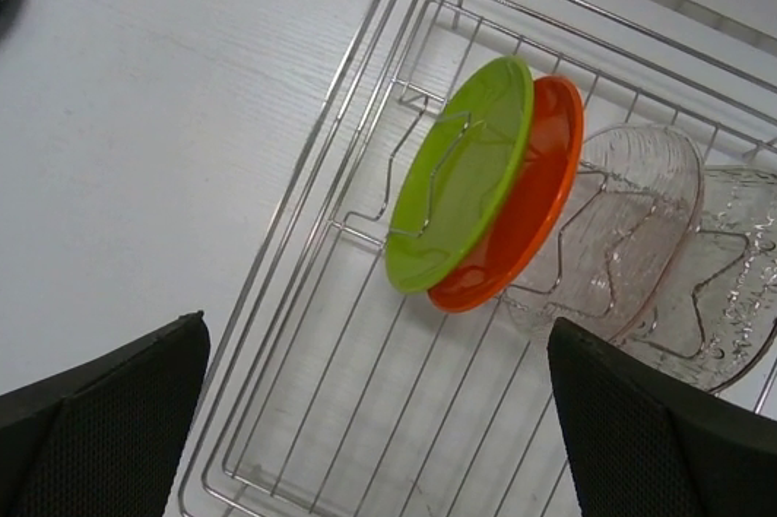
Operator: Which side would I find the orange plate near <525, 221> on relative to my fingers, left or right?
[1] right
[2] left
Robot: 1
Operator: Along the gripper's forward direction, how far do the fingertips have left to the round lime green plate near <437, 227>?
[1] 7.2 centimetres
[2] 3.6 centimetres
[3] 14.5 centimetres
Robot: 3
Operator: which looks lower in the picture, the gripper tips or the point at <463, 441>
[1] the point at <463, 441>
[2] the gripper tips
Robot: 1
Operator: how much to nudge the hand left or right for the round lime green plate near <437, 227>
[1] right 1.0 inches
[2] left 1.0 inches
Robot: 1
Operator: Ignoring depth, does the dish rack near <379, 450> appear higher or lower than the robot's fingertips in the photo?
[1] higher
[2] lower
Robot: 2
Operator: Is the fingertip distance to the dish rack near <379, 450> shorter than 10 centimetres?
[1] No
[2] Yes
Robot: 1
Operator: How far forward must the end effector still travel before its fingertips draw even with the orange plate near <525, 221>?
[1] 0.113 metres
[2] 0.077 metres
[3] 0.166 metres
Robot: 1
